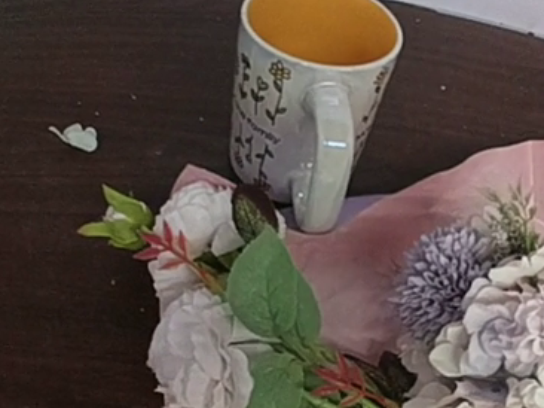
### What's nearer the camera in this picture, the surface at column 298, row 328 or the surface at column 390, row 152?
the surface at column 298, row 328

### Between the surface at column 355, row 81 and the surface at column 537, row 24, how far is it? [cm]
43.7 centimetres

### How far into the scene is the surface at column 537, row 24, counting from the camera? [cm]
53.0 centimetres

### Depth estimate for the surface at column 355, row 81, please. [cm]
23.9 centimetres

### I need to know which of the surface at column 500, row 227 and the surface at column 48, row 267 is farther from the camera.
the surface at column 48, row 267

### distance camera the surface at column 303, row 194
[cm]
25.7 centimetres

